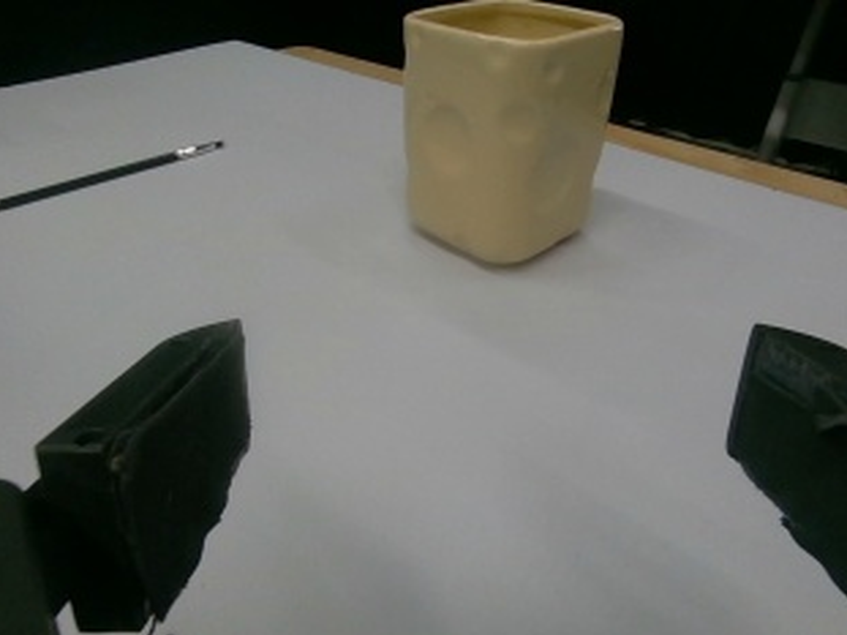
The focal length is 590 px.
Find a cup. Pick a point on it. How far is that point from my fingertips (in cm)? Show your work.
Where the fingertips would meet: at (475, 360), depth ≈ 11.2 cm
Cup: at (513, 61), depth ≈ 23.7 cm
Ahead = object depth - fingertip depth = 23.7 - 11.2 = 12.5 cm
Right of the fingertips ≈ 2.5 cm
Down from the fingertips ≈ -11.3 cm
Distance = √(ahead² + right² + down²) = √(12.5² + 2.5² + (-11.3)²) = 17.0 cm
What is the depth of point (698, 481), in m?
0.202
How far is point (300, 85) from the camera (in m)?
0.551
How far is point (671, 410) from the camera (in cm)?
22.8
